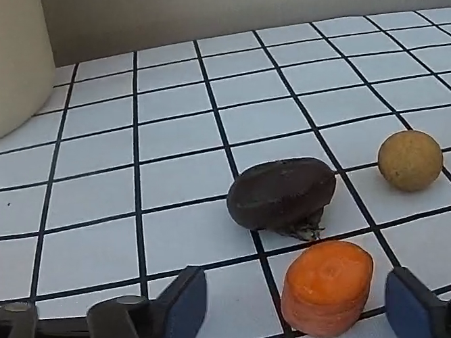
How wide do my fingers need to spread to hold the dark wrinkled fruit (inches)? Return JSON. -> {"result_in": 1.5}
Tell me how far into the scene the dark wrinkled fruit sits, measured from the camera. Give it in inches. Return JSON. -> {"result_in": 7.4}
